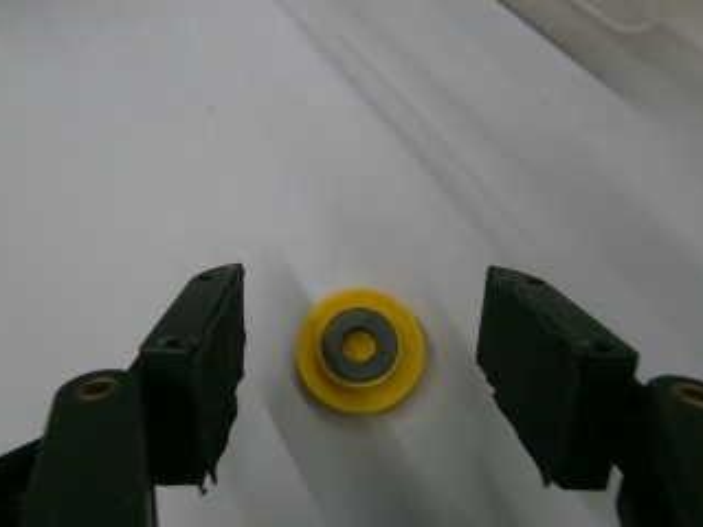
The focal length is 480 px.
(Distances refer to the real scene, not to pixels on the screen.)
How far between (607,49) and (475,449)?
0.430ft

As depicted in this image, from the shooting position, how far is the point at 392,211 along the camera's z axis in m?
0.135

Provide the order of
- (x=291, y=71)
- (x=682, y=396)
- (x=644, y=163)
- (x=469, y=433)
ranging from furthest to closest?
(x=291, y=71) > (x=644, y=163) > (x=469, y=433) > (x=682, y=396)

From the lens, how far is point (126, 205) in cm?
14.0

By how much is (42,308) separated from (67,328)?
0.035 feet

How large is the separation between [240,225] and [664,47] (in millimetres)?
143

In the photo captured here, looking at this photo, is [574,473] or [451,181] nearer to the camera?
[574,473]

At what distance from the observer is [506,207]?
5.28 inches

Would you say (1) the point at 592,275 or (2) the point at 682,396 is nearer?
(2) the point at 682,396

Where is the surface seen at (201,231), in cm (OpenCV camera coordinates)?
(-4.4, -0.9, 13.5)

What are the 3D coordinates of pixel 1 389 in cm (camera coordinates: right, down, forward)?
(-9.2, 3.3, 11.8)

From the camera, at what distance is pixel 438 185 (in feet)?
0.453

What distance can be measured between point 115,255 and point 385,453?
9.2 cm

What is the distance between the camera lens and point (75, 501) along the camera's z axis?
4.3 cm

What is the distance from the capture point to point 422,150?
5.65 inches

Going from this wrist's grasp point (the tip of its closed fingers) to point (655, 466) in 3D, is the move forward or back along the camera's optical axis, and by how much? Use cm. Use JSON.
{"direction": "back", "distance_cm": 5.4}

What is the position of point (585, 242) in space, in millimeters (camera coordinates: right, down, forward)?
(60, -5, 128)

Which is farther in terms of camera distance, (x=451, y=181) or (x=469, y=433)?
(x=451, y=181)

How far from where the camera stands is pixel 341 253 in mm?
130

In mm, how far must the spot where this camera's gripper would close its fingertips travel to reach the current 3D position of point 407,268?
21

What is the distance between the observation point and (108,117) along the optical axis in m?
0.156

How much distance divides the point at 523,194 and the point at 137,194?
11.3 centimetres

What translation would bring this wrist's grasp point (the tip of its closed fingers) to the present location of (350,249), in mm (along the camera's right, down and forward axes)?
(-1, -10, 18)

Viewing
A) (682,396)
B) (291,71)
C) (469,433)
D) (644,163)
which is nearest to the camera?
(682,396)

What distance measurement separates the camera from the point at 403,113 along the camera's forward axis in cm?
15.0

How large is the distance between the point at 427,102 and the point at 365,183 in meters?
0.036

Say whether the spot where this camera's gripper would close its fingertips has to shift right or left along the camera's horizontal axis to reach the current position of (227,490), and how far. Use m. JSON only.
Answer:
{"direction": "left", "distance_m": 0.028}
